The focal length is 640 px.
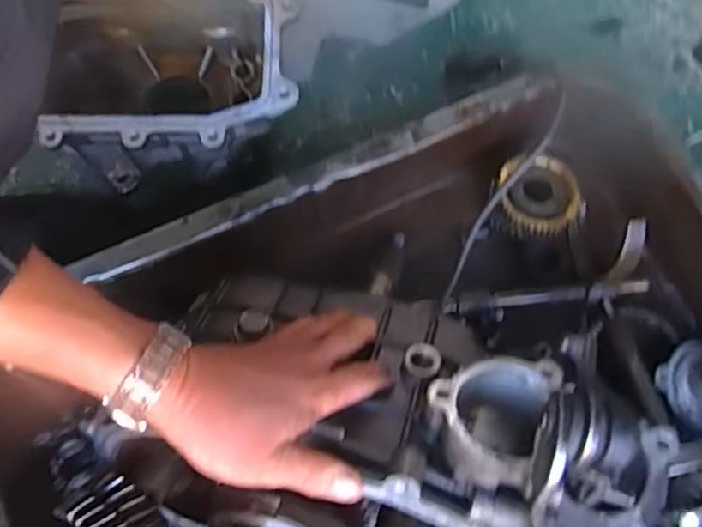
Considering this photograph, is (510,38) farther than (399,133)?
Yes

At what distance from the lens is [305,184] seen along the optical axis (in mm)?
541

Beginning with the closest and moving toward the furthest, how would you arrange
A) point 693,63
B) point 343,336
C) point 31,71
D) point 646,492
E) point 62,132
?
point 31,71 < point 343,336 < point 646,492 < point 62,132 < point 693,63

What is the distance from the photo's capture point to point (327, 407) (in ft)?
1.193

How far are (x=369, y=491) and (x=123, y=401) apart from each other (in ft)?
0.478

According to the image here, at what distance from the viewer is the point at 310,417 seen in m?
0.354

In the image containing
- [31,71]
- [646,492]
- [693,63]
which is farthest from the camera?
[693,63]

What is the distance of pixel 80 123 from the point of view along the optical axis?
0.518 m

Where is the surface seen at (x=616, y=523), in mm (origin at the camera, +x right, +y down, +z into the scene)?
(183, 180, 443)

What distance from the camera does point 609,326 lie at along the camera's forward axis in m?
0.590

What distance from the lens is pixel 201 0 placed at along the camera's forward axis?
1.866ft

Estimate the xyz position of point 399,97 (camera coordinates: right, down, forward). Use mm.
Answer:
(52, -177, 680)

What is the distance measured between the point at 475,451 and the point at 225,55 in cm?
45.8

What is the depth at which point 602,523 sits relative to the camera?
446 mm

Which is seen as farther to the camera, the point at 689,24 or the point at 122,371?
the point at 689,24

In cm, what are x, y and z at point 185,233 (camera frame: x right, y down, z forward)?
(-13.8, -2.5, 52.6)

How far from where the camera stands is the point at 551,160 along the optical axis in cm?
60.1

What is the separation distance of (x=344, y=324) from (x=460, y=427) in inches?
3.96

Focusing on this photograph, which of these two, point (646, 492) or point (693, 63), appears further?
point (693, 63)

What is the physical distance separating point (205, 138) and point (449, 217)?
26.7cm

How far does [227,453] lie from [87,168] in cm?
39.7

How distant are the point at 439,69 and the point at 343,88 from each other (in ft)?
0.350

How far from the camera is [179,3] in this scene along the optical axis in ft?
1.890
